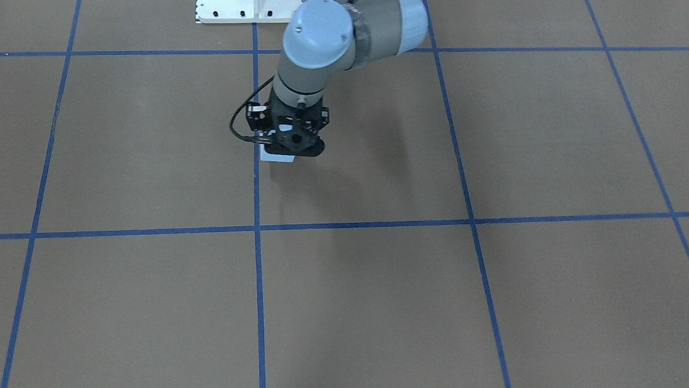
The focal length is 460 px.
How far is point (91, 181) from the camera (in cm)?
85.6
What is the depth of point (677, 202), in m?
0.893
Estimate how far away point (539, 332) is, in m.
0.782
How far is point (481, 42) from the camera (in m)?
1.036
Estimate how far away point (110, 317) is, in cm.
75.9
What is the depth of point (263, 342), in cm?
75.5
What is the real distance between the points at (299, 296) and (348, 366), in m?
0.135
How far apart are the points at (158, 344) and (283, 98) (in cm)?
45.0
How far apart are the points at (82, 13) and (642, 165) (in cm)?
122.6
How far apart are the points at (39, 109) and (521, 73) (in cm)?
102.2
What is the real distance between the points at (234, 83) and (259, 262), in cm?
38.5
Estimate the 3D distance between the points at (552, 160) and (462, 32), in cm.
35.3
